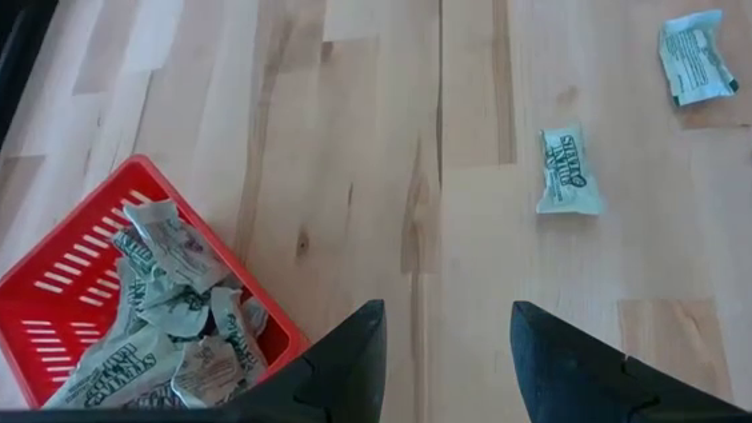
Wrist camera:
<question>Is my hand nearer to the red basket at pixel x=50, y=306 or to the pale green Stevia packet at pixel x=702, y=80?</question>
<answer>pale green Stevia packet</answer>
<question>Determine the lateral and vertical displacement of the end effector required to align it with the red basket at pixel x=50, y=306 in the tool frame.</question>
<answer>left 0.215 m, then down 0.060 m</answer>
